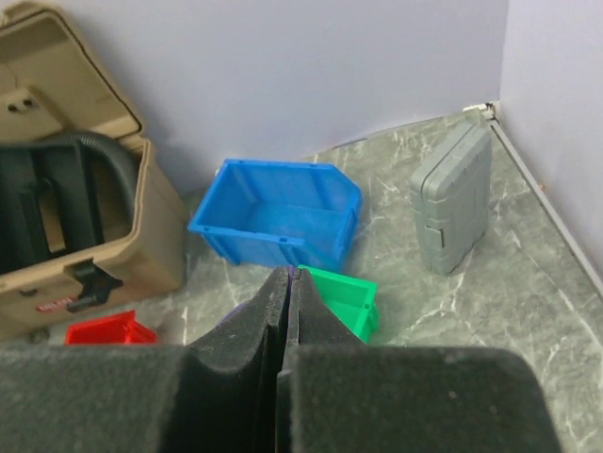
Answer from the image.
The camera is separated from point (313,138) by 818 millimeters.
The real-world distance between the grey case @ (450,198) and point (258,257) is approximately 330 millimeters.
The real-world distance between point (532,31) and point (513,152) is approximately 199 millimeters.
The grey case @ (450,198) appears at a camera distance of 477 millimeters.
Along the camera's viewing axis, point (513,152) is 705 millimeters out.
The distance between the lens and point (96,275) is 600 millimeters.
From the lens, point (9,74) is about 637 millimeters away.
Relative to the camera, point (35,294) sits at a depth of 658 millimeters.
